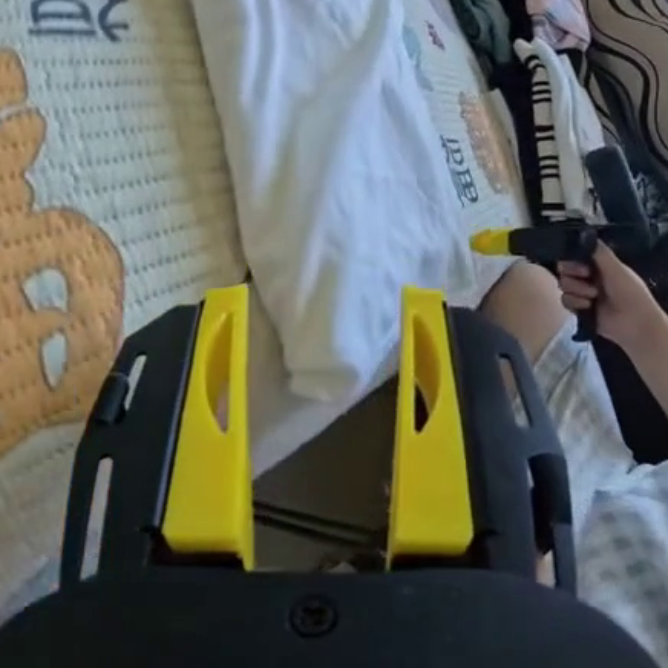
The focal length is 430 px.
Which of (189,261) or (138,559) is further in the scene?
(189,261)

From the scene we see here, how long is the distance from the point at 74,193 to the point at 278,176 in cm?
11.1

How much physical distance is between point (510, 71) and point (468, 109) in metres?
0.288

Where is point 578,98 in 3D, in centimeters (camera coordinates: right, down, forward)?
(49.6, -45.5, 69.7)

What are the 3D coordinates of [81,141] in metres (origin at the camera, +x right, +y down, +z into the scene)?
(-0.118, -0.086, 0.167)

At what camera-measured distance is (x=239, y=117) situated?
8.63 inches

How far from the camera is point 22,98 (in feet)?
0.471

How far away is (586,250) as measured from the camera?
37.2 cm

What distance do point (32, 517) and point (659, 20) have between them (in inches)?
58.25

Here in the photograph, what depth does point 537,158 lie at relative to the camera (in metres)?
0.743

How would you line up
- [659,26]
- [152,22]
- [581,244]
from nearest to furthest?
[152,22], [581,244], [659,26]

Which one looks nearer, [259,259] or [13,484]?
[13,484]

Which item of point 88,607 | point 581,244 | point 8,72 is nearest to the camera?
point 88,607

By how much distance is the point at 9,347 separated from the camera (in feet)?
0.468

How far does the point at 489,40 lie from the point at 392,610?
1.004 meters

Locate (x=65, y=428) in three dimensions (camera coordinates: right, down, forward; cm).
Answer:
(-11.1, 4.2, 15.8)

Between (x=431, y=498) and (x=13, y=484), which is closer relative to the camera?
(x=431, y=498)

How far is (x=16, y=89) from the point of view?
0.462ft

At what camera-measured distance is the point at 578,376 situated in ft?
1.484

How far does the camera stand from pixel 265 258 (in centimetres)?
22.9

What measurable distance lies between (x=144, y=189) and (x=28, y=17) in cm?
11.1

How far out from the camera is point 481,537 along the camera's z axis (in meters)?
0.066

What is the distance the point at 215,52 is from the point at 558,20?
91.7 centimetres
